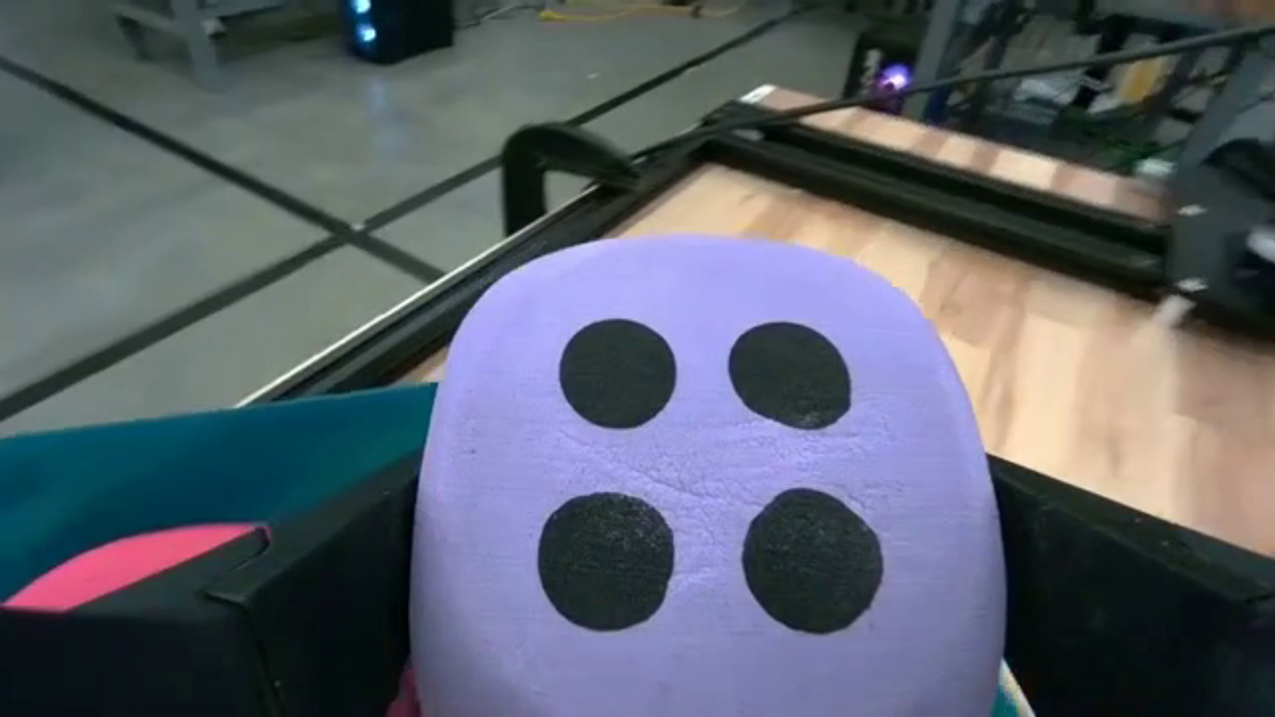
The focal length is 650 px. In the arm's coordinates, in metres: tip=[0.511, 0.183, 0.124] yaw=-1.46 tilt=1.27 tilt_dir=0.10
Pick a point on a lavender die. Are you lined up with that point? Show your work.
Lavender die: pixel (696, 478)
Where the gripper would land if it went straight down: (701, 477)
Offset right in the image ≈ -0.004 m
Offset up in the image ≈ -0.018 m
Image right, in the arm's axes = (cos(yaw), sin(yaw)) = (cos(-1.46), sin(-1.46)) = (0.111, -0.994)
Image up, in the arm's axes = (-sin(yaw), cos(yaw)) = (0.994, 0.111)
Move = offset right * image right + offset up * image up = -0.004 * (0.111, -0.994) + (-0.018) * (0.994, 0.111) = (-0.018, 0.002) m
Goal = tip + move = (0.511, 0.183) + (-0.018, 0.002) = (0.493, 0.185) m
Length of the move = sqrt((-0.018)^2 + 0.002^2) = 0.018 m
Lined up (within 0.02 m)? 0.018 < 0.02, so yes
